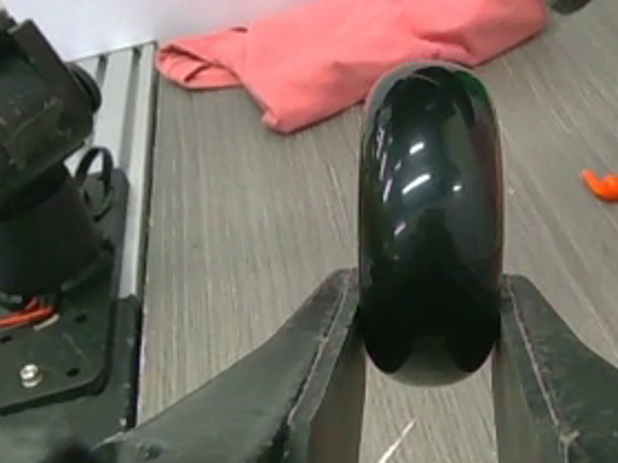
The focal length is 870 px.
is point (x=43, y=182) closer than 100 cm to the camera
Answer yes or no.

yes

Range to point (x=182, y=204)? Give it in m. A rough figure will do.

Its depth is about 0.57 m.

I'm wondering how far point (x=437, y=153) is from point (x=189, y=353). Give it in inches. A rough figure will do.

About 14 in, straight-line.

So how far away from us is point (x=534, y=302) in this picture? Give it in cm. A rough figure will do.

I'd estimate 12 cm.

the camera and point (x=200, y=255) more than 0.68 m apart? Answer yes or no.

no

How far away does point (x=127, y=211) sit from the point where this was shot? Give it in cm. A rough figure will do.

I'd estimate 57 cm.

